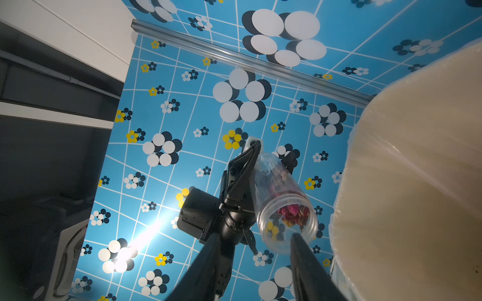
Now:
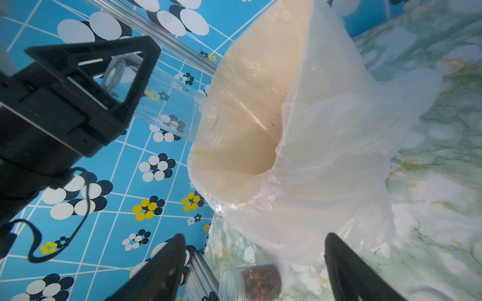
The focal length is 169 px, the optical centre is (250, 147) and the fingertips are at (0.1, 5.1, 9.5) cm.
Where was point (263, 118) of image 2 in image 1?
[452, 181]
